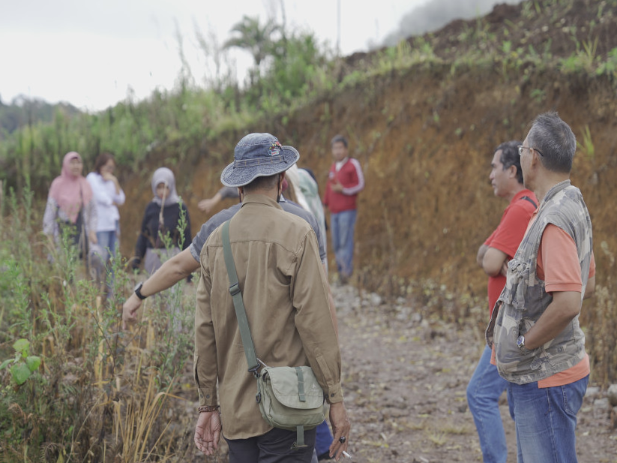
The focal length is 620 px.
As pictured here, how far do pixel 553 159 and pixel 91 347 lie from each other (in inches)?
105

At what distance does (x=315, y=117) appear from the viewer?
1400 cm

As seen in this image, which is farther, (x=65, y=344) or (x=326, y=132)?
(x=326, y=132)

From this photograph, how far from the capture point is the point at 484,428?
3780 millimetres

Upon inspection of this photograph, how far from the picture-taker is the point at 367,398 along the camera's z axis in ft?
19.6

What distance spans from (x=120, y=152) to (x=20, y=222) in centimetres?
1044

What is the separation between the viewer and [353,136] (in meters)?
12.9

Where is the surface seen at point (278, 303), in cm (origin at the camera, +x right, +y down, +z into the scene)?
(-12, 29, 248)

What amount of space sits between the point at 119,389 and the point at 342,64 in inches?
490

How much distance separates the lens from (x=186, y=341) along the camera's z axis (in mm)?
3699

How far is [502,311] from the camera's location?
269 cm

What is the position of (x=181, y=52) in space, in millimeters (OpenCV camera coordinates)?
(-3242, -4575, 16021)

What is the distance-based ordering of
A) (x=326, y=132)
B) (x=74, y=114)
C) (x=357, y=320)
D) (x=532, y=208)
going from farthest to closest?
(x=74, y=114), (x=326, y=132), (x=357, y=320), (x=532, y=208)

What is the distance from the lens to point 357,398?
19.5 feet

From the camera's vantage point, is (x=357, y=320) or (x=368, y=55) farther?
(x=368, y=55)

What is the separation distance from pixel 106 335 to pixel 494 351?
220 centimetres

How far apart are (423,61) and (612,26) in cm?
341

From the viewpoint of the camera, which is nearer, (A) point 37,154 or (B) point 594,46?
(B) point 594,46

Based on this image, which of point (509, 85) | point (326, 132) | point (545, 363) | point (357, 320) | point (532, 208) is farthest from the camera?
point (326, 132)

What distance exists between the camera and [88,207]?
7.56m

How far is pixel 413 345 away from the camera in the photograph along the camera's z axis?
7.64 metres

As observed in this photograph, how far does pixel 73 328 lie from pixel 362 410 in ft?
8.83

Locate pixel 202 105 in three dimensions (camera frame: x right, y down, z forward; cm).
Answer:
(-271, -323, 1603)
